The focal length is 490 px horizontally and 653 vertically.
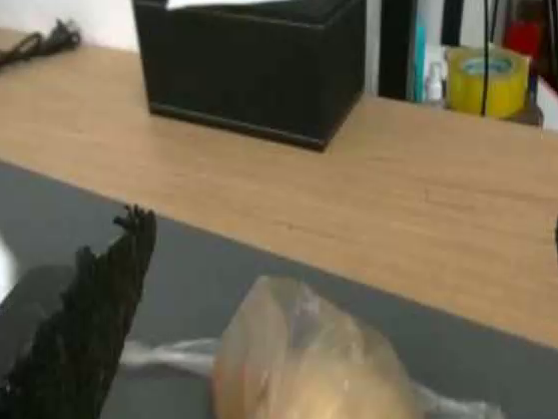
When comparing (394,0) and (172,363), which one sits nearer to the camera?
(172,363)

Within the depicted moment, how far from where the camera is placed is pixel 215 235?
0.344 metres

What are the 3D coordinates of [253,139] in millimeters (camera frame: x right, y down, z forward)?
(-20, -45, 437)

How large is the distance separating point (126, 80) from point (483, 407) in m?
0.432

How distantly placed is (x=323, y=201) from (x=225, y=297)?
0.103 metres

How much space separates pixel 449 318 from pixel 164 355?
16.3cm

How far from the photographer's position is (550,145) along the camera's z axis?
409 mm

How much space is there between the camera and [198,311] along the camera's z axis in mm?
296

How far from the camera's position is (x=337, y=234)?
0.340 metres

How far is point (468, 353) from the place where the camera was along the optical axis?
0.261 m

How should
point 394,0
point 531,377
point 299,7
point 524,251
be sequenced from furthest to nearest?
1. point 394,0
2. point 299,7
3. point 524,251
4. point 531,377

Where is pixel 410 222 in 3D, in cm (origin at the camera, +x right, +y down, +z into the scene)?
(9.5, 0.7, 34.5)

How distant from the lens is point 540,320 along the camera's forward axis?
10.82 inches

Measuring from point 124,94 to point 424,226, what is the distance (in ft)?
1.054

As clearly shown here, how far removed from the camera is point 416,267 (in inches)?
12.32

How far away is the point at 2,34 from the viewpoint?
724 mm

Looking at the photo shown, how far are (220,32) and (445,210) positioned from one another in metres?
0.220

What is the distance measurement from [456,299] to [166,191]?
0.223 metres

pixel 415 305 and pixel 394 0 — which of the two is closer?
pixel 415 305

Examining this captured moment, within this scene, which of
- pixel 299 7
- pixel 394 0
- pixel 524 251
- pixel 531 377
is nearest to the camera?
pixel 531 377

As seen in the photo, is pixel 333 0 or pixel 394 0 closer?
pixel 333 0

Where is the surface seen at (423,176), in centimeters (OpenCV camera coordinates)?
(11.6, -1.9, 38.3)

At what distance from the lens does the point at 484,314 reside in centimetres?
28.2
